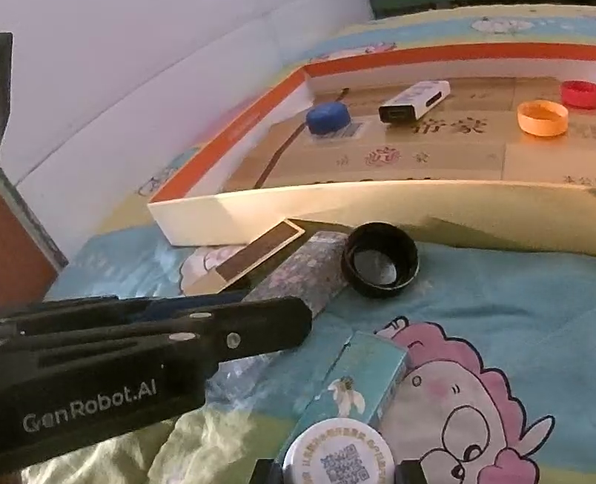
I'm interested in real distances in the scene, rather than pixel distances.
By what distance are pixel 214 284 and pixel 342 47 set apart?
505 mm

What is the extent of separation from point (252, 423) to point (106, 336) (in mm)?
67

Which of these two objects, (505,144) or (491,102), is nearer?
(505,144)

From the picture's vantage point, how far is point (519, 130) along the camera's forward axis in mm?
245

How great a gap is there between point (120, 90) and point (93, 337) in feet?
1.140

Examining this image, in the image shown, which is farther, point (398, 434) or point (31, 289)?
point (31, 289)

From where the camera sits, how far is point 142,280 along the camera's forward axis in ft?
0.849

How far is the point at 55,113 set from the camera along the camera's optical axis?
1.082 ft

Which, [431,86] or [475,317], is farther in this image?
[431,86]

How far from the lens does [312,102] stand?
0.407 m

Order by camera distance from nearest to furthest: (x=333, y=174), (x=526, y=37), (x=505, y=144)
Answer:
(x=505, y=144), (x=333, y=174), (x=526, y=37)

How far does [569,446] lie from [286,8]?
2.301 feet

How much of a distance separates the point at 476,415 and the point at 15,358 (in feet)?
0.414

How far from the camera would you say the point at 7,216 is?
293mm

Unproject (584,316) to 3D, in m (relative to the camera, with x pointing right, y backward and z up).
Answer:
(0.100, -0.136, -0.021)

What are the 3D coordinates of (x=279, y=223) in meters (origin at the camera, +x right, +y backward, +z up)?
(-0.009, -0.217, 0.009)

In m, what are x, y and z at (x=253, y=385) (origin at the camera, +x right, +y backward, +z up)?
(-0.017, -0.164, -0.053)

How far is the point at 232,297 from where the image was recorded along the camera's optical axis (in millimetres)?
186

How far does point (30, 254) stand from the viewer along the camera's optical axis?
1.012 feet

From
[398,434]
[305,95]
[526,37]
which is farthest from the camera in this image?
[526,37]

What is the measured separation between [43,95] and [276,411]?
0.319m

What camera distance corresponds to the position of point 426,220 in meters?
0.185

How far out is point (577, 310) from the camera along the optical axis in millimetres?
139
